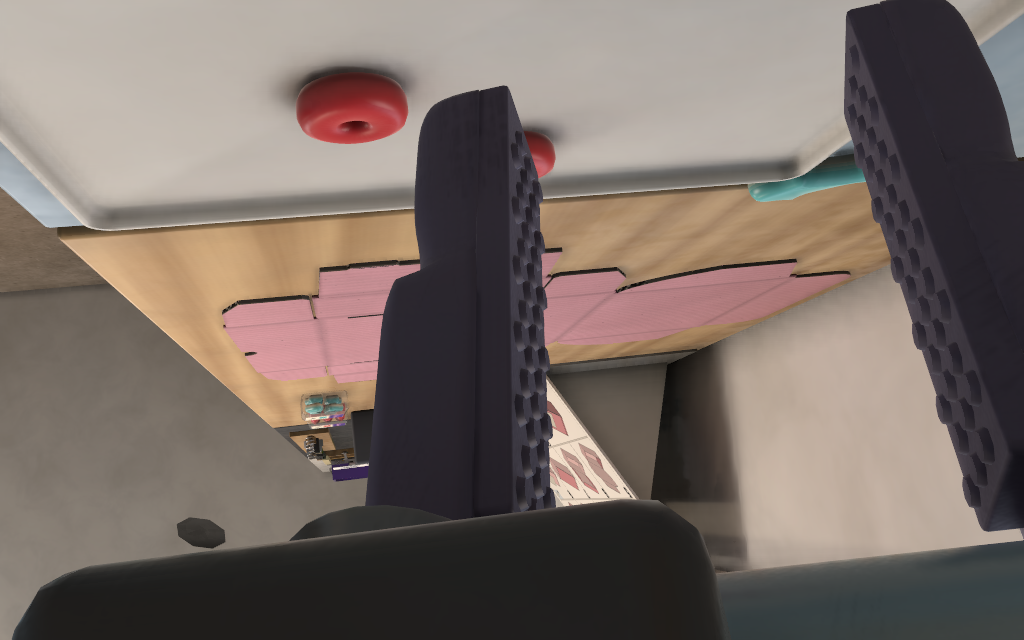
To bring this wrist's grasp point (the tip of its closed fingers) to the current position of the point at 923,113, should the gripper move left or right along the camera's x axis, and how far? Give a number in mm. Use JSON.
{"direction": "right", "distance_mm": 38}

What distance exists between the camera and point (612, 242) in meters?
0.545

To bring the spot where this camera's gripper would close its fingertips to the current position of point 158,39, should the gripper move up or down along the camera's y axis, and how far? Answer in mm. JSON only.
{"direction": "up", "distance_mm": 50}

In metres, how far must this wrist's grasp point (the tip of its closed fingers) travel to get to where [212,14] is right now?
0.153

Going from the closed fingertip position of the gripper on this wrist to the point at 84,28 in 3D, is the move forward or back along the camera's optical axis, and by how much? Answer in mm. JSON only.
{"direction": "forward", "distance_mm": 119}

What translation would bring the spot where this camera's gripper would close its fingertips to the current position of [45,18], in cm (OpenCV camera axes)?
(-11.5, -5.0, 11.3)

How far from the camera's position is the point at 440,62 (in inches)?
11.01

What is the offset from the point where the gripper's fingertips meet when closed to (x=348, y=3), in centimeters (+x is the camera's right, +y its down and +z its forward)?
(-4.4, -5.7, 12.4)

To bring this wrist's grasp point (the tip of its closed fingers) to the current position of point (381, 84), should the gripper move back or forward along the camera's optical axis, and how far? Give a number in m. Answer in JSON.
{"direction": "forward", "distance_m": 0.161}

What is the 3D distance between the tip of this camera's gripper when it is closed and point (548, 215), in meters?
0.357

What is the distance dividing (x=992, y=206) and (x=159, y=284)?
0.486 m

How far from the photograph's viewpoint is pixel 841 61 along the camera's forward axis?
0.317 m

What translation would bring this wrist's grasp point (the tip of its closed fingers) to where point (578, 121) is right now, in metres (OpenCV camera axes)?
(0.022, -0.048, 0.224)

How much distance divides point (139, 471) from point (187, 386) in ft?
1.145

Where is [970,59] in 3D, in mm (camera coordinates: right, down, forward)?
(46, -26, 94)

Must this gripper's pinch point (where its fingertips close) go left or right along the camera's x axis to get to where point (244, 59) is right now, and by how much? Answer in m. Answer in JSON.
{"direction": "left", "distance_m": 0.076}

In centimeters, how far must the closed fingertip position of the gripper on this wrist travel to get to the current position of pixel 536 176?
0.7

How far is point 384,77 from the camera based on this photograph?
281mm

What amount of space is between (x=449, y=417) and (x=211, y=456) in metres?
3.635

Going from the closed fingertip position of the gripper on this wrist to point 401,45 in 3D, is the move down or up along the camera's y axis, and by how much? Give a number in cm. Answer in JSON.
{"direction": "up", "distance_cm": 5.4}
